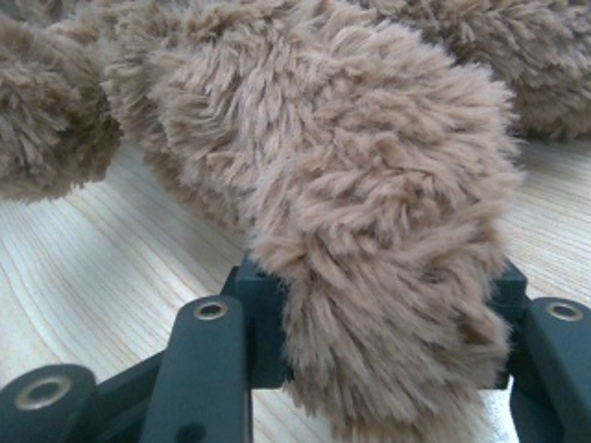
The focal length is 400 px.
Input: Point to a bear, then give the depth in inches.
Output: (372,222), 2.7 inches
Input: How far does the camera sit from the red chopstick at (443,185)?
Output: can't see any red chopstick
